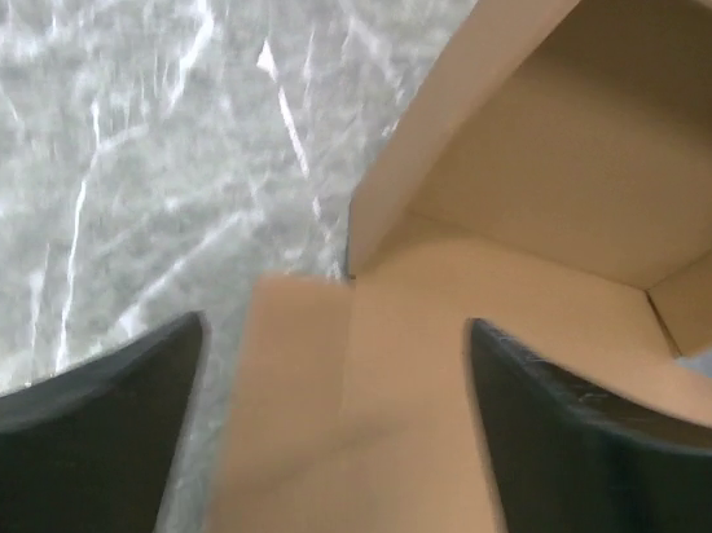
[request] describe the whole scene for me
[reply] An open, empty-looking brown cardboard box sits on a grey marble-patterned surface with white veins. One flap is folded out toward the bottom of the view. Two dark, blurry gripper fingers poke in from the lower left and lower right.
[request] From the camera, how far is the paper box at (x=550, y=174), in centimetres?
[reply] Approximately 28.5 centimetres.
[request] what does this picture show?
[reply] A wrist camera view of an open cardboard box on a grey, white-veined surface, with two dark gripper fingers in the foreground.
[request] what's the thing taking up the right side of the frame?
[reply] an open cardboard box
[request] Which sits in front relative to the camera, the spot at pixel (x=535, y=223) or the spot at pixel (x=70, y=64)?
[reply] The spot at pixel (x=70, y=64).
